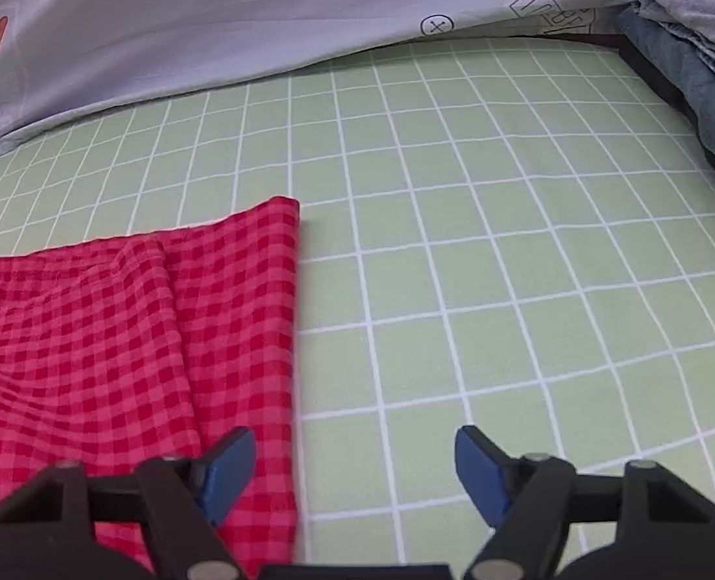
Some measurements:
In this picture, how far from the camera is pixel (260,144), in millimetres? Somewhere near 354 mm.
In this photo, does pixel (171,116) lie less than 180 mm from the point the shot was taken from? No.
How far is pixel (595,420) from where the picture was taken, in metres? Approximately 0.204 m.
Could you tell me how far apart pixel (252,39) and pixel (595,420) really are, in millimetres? My estimate is 422 mm.
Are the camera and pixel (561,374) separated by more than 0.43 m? No.
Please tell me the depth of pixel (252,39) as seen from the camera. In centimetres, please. Estimated at 41.3 cm.
